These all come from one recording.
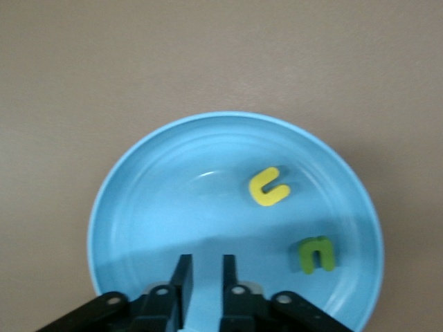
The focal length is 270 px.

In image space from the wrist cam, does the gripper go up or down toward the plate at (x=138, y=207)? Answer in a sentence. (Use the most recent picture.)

In the gripper's camera frame, the direction toward the plate at (x=138, y=207) is up.

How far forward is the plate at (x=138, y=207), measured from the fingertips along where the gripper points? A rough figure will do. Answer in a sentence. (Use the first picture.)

Along the tool axis, the plate at (x=138, y=207) sits beyond the tool tip by 4 centimeters.

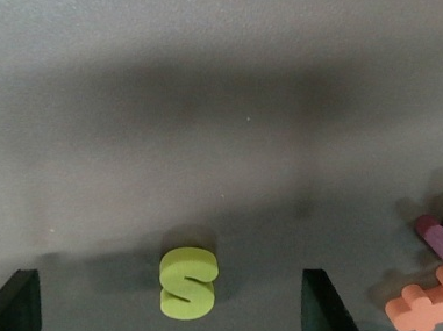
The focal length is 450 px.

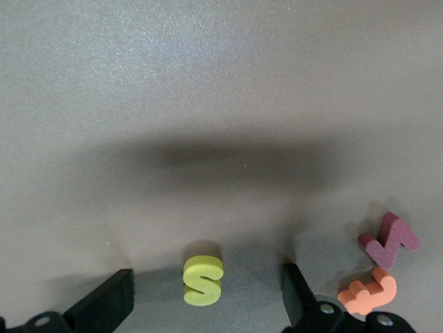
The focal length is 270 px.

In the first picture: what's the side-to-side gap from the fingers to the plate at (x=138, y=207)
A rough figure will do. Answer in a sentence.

In the left-right direction, the plate at (x=138, y=207) is displaced from the claw by 5 centimeters to the left.

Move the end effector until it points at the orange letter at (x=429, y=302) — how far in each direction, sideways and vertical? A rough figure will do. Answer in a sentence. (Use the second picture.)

Before approaching the orange letter at (x=429, y=302), the arm must first move 10 centimeters to the right and 1 centimeter down.

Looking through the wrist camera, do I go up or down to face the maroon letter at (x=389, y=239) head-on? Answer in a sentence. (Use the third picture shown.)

From the wrist cam's viewpoint, getting the tool on the maroon letter at (x=389, y=239) means going up.

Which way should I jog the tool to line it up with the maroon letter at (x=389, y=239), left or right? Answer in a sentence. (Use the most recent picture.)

Relative to my fingers, the maroon letter at (x=389, y=239) is on my right.

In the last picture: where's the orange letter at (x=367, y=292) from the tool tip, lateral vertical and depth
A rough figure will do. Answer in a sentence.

The arm brings its fingertips to the orange letter at (x=367, y=292) by translating the gripper 9 centimeters to the right, 0 centimeters down and 2 centimeters back.

